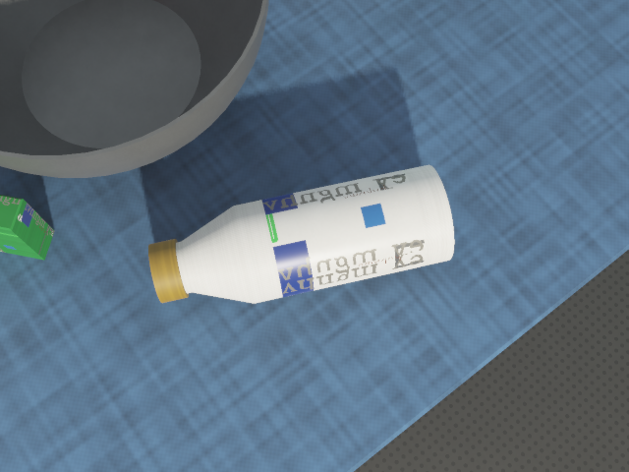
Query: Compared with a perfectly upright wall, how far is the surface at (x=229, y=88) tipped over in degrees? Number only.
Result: 5
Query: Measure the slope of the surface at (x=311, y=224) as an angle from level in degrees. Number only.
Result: 2
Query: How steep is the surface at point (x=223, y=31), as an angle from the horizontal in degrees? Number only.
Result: 47
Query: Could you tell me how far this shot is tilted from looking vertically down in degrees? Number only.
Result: 20
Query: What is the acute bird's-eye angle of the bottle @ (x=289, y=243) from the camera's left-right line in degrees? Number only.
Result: 13
